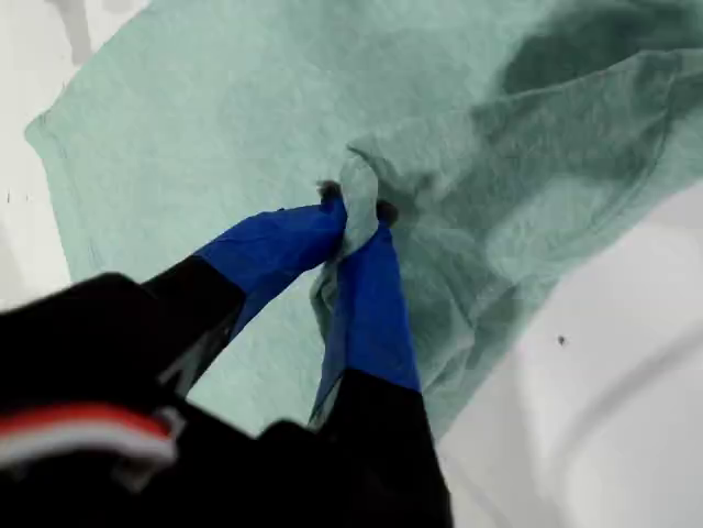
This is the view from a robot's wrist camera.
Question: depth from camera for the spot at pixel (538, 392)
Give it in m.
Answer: around 0.246 meters

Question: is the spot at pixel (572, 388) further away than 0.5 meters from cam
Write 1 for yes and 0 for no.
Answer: 0

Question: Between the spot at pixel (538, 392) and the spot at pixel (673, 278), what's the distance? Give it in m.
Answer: around 0.074 meters

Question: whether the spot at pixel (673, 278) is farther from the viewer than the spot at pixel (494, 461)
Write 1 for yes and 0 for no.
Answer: 0

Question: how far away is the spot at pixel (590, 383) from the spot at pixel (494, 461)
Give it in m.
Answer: around 0.060 meters

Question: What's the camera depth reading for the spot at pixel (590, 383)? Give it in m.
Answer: around 0.235 meters

